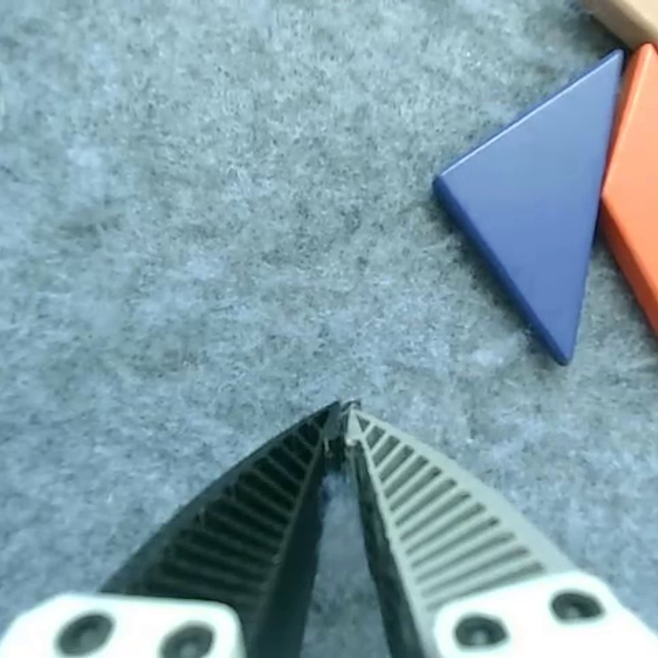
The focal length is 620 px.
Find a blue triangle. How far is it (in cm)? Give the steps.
Location: (539, 218)
Edge pixels: (433, 179), (598, 208)
Span in the image = sqrt((598 - 433)^2 + (208 - 179)^2) = 168 px
Actual span ≈ 3.4 cm
Depth = focal length * actual span / span in the image = 620 * 3.4 / 168 = 12.5 cm
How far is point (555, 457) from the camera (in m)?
0.132
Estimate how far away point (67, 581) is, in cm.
12.8
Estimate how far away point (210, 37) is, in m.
0.132
